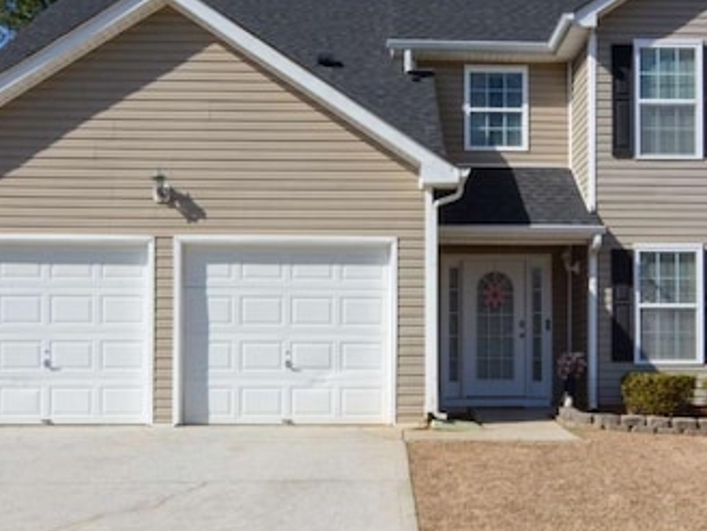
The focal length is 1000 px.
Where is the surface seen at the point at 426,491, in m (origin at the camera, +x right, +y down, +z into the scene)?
(0.60, 1.85, 8.09)

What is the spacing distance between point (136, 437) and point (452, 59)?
23.1 feet

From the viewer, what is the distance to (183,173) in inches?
477

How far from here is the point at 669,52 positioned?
13434 millimetres

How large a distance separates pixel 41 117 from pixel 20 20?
57.4 ft

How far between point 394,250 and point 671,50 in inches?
196

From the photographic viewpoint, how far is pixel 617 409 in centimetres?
1291

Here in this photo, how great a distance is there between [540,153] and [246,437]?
6.30 metres

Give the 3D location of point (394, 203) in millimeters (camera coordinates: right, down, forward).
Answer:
(496, -743, 11962)

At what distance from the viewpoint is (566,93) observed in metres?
14.6

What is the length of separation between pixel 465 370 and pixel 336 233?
3.53 m

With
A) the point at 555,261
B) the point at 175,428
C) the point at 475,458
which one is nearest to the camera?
the point at 475,458

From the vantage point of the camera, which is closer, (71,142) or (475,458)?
(475,458)

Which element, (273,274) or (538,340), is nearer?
(273,274)

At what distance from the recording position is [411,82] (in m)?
14.3

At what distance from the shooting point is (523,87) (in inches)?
576

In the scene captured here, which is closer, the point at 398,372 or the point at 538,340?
the point at 398,372

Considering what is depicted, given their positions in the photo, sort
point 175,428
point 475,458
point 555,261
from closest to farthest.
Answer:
1. point 475,458
2. point 175,428
3. point 555,261

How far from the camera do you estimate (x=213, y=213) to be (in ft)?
39.6

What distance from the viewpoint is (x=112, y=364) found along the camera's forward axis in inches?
474

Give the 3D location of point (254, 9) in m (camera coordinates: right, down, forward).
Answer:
(-1.62, -4.24, 16.95)

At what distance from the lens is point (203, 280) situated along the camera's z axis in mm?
12079

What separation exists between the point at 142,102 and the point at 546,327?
6.34m
